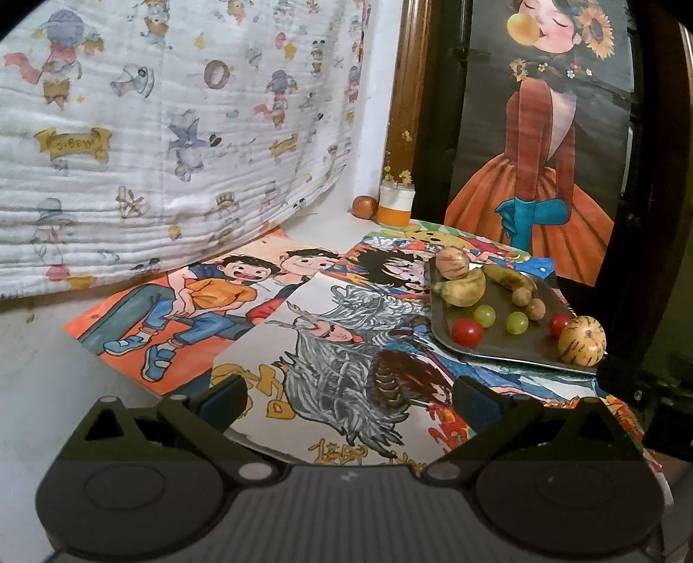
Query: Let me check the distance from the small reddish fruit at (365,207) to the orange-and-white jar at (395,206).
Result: 9.0 centimeters.
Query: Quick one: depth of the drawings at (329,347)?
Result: 26.5 centimeters.
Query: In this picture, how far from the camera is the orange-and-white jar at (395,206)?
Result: 73.8 centimeters.
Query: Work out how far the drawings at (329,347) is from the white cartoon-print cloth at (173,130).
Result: 25.9 centimeters.
